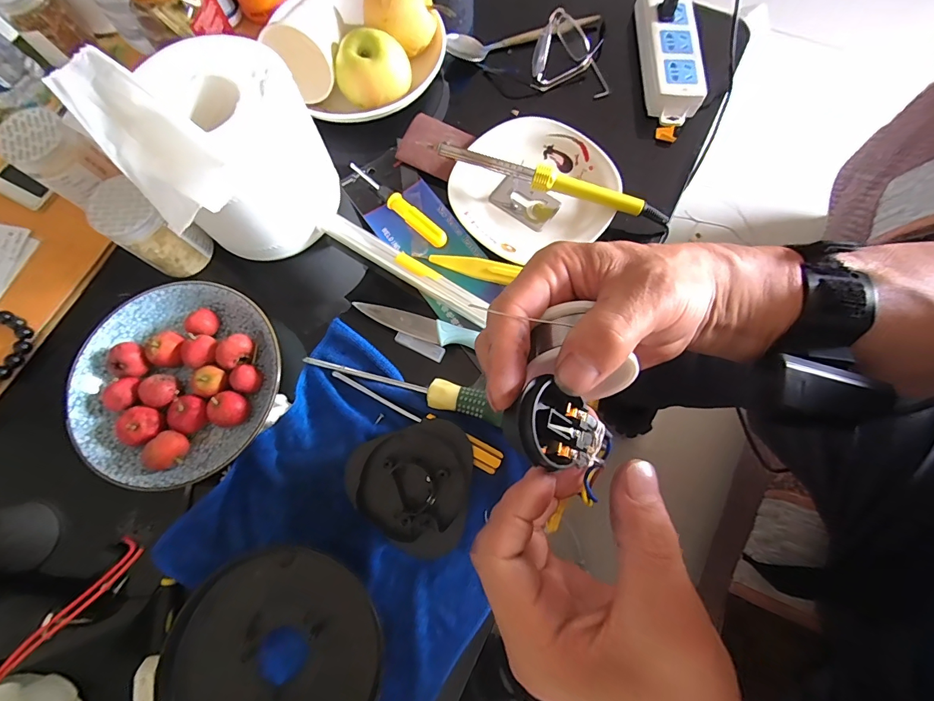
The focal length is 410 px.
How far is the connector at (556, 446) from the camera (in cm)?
17.5
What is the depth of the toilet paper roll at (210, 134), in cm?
38.0
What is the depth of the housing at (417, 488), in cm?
34.5
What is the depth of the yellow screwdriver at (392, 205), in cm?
43.4
